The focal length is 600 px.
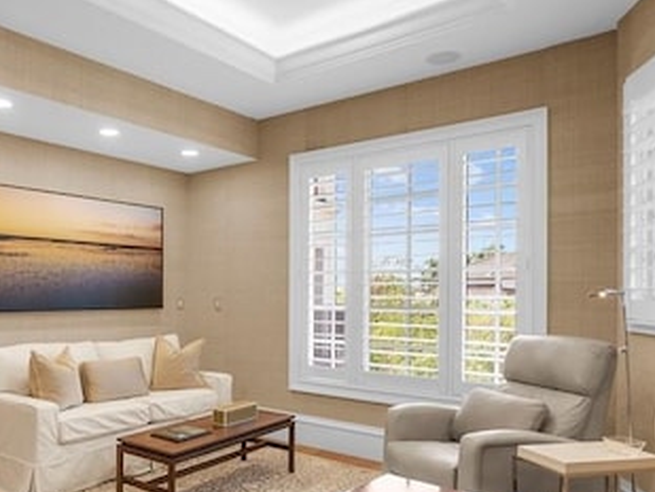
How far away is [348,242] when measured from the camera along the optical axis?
484cm

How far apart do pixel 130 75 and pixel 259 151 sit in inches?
60.1

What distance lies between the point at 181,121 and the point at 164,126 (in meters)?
0.18

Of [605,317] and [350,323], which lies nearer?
[605,317]

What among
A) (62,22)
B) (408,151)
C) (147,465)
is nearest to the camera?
(62,22)

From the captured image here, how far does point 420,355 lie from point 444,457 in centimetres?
139

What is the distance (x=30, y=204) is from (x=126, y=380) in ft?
5.16

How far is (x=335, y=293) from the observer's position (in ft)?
16.1

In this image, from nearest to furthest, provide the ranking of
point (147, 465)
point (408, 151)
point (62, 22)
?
1. point (62, 22)
2. point (147, 465)
3. point (408, 151)

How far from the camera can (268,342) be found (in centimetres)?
519

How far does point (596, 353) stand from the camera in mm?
3369

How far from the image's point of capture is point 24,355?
390 cm

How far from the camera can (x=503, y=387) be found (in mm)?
3781

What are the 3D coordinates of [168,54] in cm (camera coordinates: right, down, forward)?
(-103, -121, 381)

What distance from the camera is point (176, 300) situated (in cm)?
569

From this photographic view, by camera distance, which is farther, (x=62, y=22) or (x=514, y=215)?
(x=514, y=215)

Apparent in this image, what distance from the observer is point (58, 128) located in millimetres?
4152

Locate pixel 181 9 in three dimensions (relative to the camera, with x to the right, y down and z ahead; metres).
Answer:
(-0.88, -1.39, 3.57)

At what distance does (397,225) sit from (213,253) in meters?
1.90

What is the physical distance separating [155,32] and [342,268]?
7.42 ft

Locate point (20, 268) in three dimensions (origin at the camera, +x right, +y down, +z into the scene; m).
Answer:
(-2.35, 0.16, 4.25)

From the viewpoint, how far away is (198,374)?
4781 millimetres
